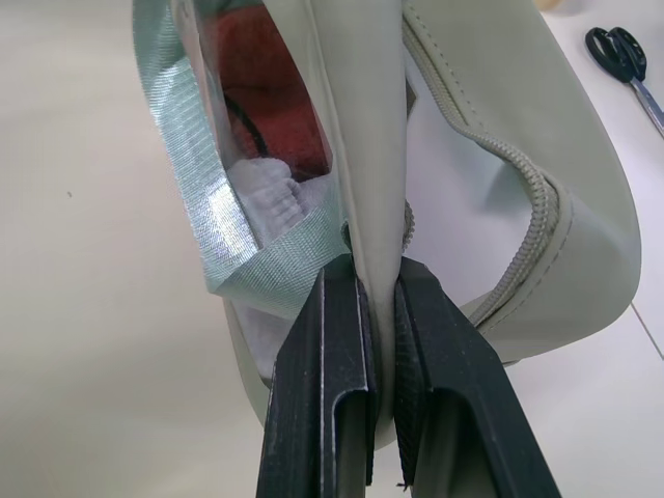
pixel x=550, y=156 depth (centimeters)	9.9
pixel x=581, y=211 z distance from camera (centimeters)	8.3
farther from viewpoint pixel x=414, y=427 vs pixel x=516, y=86	pixel x=516, y=86
farther from camera (pixel x=507, y=137 vs pixel x=412, y=375)	pixel x=507, y=137
